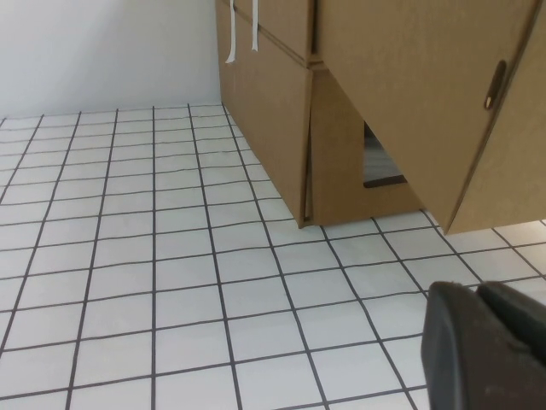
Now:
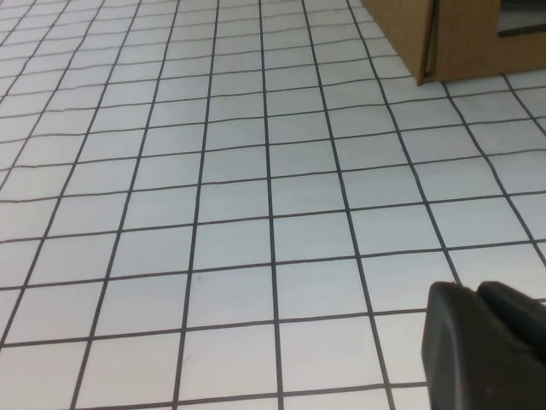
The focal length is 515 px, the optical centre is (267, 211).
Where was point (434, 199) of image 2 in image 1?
[315, 347]
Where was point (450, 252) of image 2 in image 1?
[330, 405]
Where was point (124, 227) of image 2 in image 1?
out of view
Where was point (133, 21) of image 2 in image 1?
[22, 158]
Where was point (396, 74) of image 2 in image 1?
[279, 217]
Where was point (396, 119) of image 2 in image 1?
[280, 262]
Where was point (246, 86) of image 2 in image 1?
[135, 228]
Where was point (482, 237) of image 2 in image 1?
[359, 388]
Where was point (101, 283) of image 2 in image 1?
out of view
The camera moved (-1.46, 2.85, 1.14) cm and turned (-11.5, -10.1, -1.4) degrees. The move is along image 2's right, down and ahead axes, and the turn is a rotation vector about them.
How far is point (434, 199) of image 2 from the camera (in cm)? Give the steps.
In image 1: (315, 347)
Lens distortion: small
Without the rotation = (315, 347) rotated by (11.5, 10.1, 1.4) degrees = (404, 245)
Shift in y = 245 - 199 = 46 px
Pixels from centre = 245 - 211 = 34 px
Depth = (focal length × move down - pixels from centre × move ahead) / shift = (515 × 2.85 - 34 × 1.14) / 46 = (1467.75 - 38.76) / 46 = 1428.99 / 46 = 31.1 cm
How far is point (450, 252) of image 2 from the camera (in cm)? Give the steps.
In image 1: (330, 405)
Lens distortion: small
Without the rotation = (330, 405) rotated by (11.5, 10.1, 1.4) degrees = (416, 301)
Shift in y = 301 - 252 = 49 px
Pixels from centre = 301 - 211 = 90 px
Depth = (focal length × move down - pixels from centre × move ahead) / shift = (515 × 2.85 - 90 × 1.14) / 49 = (1467.75 - 102.6) / 49 = 1365.15 / 49 = 27.9 cm
